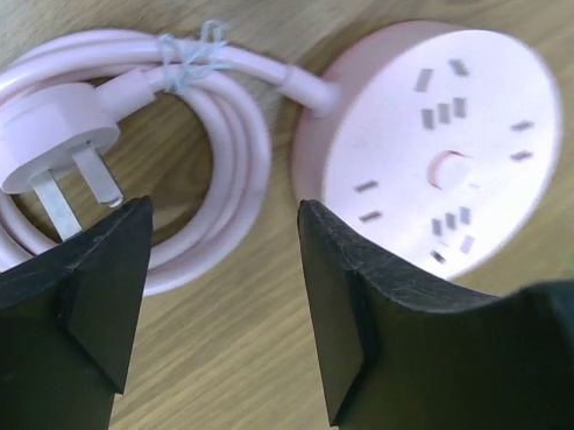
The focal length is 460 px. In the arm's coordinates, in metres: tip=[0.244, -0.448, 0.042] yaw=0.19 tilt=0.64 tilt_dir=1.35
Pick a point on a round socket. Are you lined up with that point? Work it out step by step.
Round socket: at (426, 162)
Spot straight below the gripper: (213, 187)
Offset right in the picture ≈ 0.073 m
Offset up in the picture ≈ 0.008 m
Picture right, in the arm's axes = (cos(yaw), sin(yaw)) = (cos(0.19), sin(0.19)) = (0.982, 0.189)
Picture up, in the arm's axes = (-sin(yaw), cos(yaw)) = (-0.189, 0.982)
Move = offset right * picture right + offset up * picture up = 0.073 * (0.982, 0.189) + 0.008 * (-0.189, 0.982) = (0.070, 0.022) m
New position = tip + move = (0.244, -0.448) + (0.070, 0.022) = (0.314, -0.426) m
Distance to move = sqrt(0.070^2 + 0.022^2) = 0.073 m
Lined up (within 0.02 m)? 0.073 >= 0.02, so no
